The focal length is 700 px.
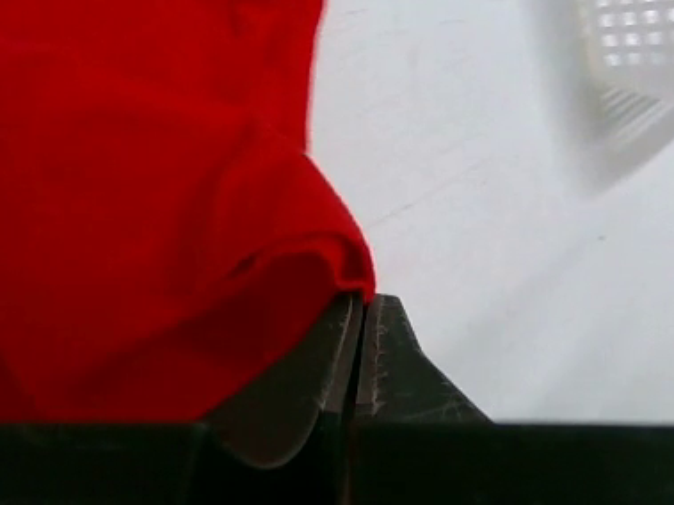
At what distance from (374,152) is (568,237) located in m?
0.155

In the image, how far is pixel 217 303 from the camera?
18.2 centimetres

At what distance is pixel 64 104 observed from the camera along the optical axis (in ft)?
0.570

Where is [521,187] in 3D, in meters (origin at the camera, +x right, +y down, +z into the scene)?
(0.092, -0.032, 0.341)

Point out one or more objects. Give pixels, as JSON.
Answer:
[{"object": "red cloth", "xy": [317, 210]}]

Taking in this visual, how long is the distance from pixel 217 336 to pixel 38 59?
0.081m

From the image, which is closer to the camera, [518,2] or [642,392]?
[518,2]

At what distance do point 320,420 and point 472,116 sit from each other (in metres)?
0.250

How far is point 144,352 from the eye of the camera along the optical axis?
0.183 meters

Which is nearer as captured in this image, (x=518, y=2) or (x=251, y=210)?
(x=251, y=210)

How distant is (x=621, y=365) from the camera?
430 mm

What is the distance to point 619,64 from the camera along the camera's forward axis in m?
0.353

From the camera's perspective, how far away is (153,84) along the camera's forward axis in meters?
0.193

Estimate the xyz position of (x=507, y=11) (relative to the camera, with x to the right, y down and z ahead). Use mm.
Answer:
(81, -114, 322)

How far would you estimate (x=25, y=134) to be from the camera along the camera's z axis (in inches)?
6.65

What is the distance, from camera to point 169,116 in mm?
188

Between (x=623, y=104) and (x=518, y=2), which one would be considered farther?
(x=623, y=104)

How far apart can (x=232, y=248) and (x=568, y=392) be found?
0.269m
